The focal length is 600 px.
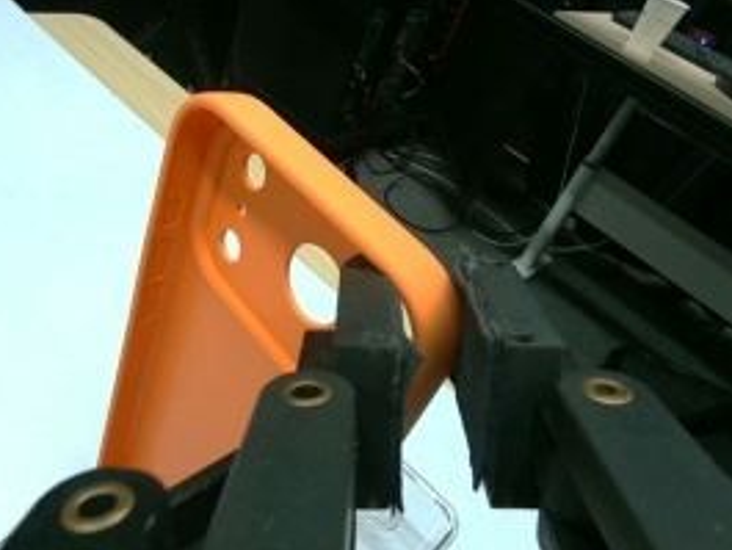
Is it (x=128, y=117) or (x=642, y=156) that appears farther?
(x=642, y=156)

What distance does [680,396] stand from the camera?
855 mm

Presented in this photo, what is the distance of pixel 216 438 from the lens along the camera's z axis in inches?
5.40

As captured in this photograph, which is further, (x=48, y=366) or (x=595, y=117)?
(x=595, y=117)

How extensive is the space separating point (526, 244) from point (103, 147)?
1.593 metres

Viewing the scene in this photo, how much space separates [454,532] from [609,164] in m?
1.541

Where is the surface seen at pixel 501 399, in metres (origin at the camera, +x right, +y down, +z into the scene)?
(0.016, 0.015, 0.073)

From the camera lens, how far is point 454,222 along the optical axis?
6.070ft

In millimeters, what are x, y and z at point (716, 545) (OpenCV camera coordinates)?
(28, 22, 47)

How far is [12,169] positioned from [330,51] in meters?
1.293

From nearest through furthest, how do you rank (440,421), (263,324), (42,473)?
(263,324)
(42,473)
(440,421)

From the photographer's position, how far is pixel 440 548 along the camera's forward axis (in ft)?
0.764

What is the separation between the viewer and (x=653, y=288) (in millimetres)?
1965

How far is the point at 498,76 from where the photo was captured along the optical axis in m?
1.843

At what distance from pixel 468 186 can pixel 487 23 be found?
51.1 centimetres

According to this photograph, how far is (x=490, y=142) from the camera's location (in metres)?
1.926

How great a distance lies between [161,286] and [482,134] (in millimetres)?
1915

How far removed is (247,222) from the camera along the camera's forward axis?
4.19 inches

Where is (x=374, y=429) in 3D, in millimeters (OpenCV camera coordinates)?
(1, 19, 72)

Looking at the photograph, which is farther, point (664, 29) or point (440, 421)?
point (664, 29)

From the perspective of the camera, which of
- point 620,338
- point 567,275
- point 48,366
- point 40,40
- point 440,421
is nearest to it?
point 48,366

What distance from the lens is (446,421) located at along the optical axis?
0.377 meters

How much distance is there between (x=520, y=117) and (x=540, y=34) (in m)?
0.888
